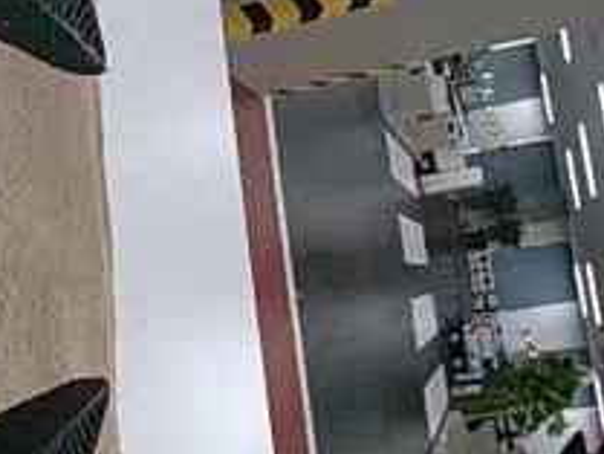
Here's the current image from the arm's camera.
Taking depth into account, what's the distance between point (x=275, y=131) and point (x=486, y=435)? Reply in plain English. A string stretched from point (x=275, y=131) to point (x=486, y=435) would measure 6.5 m.
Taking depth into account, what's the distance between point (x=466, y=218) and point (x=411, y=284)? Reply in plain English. A string stretched from point (x=466, y=218) to point (x=411, y=284) would measure 2.6 m.
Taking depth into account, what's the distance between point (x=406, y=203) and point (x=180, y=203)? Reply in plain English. A string stretched from point (x=406, y=203) to point (x=180, y=203) would measure 7.0 m.
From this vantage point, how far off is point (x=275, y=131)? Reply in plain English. Point (x=275, y=131) appears at a camera distance of 3.4 m.
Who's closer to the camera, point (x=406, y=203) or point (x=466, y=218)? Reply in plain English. Between point (x=466, y=218) and point (x=406, y=203), the nearer to the camera turns out to be point (x=406, y=203).
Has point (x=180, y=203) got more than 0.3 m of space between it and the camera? Yes
